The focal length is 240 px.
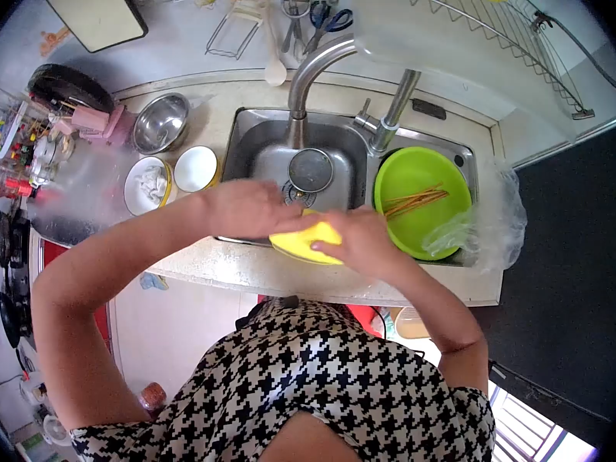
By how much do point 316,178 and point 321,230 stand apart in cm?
46.3

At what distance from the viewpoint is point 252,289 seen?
1.758 ft

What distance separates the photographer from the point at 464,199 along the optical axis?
1.991 ft

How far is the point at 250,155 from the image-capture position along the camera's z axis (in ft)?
2.260

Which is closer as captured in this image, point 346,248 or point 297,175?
point 346,248

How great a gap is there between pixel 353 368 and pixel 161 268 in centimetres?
53.4

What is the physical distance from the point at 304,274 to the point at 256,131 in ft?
1.358

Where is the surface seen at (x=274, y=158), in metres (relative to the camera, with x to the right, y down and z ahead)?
(-0.109, -0.234, 0.735)

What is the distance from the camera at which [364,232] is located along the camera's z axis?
0.947ft

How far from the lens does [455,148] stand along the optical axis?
0.594 meters

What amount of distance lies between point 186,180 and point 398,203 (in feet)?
1.876

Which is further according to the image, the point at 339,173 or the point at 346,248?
the point at 339,173

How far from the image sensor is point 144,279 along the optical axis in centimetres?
119.6

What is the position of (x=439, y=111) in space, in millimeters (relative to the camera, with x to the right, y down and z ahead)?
(391, -354, 552)

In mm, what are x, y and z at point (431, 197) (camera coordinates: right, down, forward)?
(380, -103, 650)

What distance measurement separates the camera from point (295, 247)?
352 mm

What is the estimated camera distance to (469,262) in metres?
0.524

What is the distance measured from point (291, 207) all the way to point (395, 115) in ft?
1.084

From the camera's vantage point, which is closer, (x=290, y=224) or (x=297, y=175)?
(x=290, y=224)

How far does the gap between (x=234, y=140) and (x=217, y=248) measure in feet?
0.957

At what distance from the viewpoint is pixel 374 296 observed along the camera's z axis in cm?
53.6
